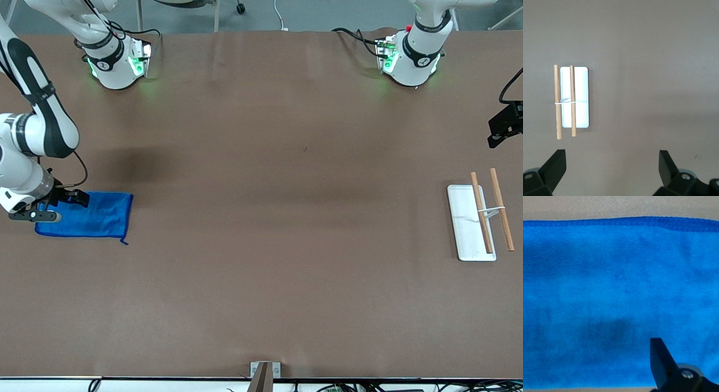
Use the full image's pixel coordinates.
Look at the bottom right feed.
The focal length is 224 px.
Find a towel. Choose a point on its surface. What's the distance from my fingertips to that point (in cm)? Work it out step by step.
Where the fingertips would meet: at (584, 343), depth ≈ 16.4 cm
Towel: at (581, 302), depth ≈ 18.5 cm
Forward = object depth - fingertip depth = 18.5 - 16.4 = 2.1 cm
Right of the fingertips ≈ -0.4 cm
Down from the fingertips ≈ -2.6 cm
Distance = sqrt(forward^2 + right^2 + down^2) = sqrt(2.1^2 + (-0.4)^2 + (-2.6)^2) = 3.4 cm
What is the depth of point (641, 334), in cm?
18.9
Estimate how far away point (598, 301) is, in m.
0.186
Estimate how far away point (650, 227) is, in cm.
18.0
